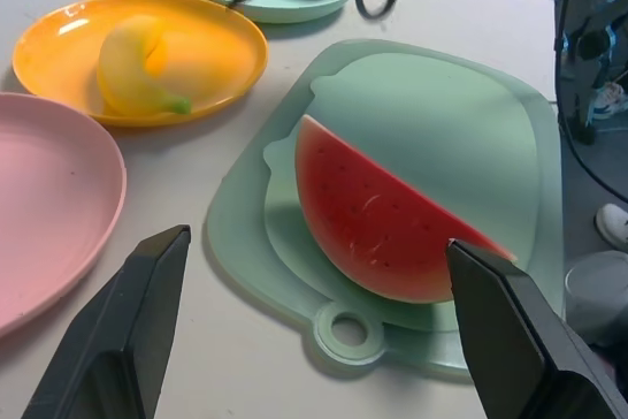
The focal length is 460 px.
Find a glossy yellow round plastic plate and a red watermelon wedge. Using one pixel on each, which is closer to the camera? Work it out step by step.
Glossy yellow round plastic plate: pixel (215, 61), depth ≈ 39.9 cm
Red watermelon wedge: pixel (378, 229), depth ≈ 23.0 cm
Comparison: 23.0 < 39.9
Closer to the camera: red watermelon wedge
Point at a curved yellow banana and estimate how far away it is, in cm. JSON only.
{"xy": [128, 88], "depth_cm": 32.7}
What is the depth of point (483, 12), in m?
0.529
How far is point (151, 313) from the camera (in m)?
0.095
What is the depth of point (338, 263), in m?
0.252
